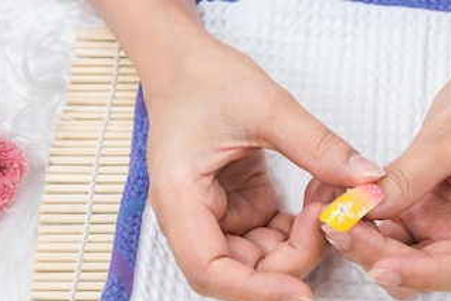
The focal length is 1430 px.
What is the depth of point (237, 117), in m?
0.65
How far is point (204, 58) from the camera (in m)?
0.67
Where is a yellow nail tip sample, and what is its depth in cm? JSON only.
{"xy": [352, 206], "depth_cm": 60.5}
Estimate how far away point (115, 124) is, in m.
0.74
